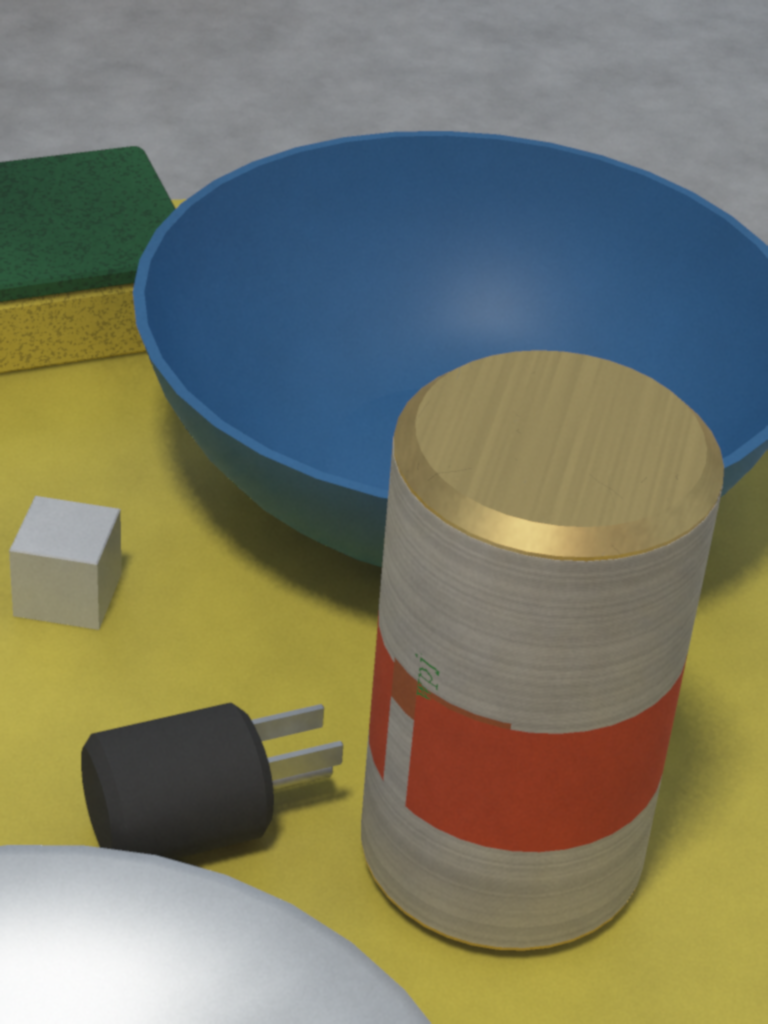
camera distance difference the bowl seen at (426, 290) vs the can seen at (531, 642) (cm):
23
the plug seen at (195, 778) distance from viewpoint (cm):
47
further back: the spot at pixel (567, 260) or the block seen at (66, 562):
spot at pixel (567, 260)
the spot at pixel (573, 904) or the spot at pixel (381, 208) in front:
spot at pixel (573, 904)
